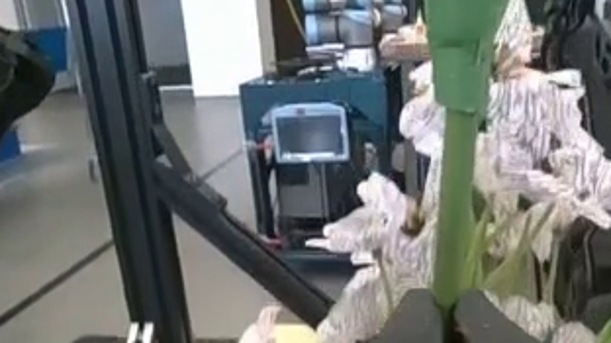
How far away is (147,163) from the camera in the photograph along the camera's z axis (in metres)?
0.458

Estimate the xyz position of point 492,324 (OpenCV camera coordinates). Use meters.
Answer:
(0.026, 0.021, 0.085)

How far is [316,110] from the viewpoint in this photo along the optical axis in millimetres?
2363

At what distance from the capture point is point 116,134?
456mm

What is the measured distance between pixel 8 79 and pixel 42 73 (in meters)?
0.037

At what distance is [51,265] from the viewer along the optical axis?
3.098 m

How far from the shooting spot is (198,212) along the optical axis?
461 millimetres

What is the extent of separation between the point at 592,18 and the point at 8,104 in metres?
0.562

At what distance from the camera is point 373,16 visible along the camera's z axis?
2375 millimetres

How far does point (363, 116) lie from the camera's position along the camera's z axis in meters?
2.387

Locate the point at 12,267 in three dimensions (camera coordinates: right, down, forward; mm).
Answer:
(-1367, 460, 3140)

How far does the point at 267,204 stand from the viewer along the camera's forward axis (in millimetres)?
2648

